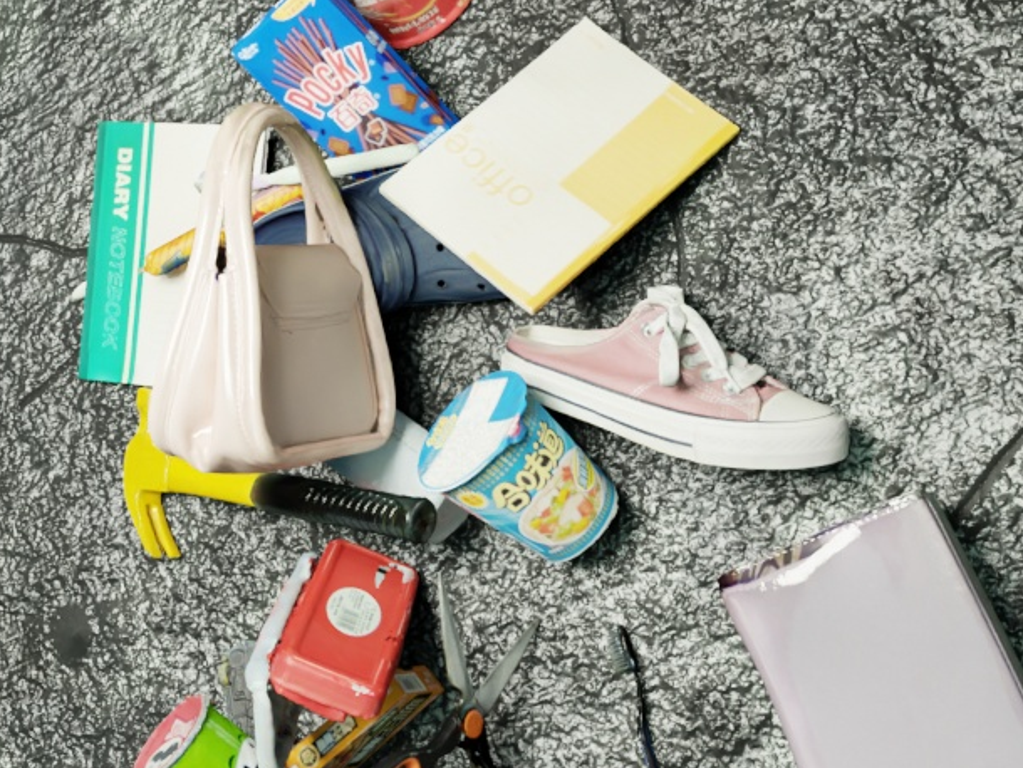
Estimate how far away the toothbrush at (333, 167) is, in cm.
113.0
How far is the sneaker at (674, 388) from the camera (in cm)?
100.5
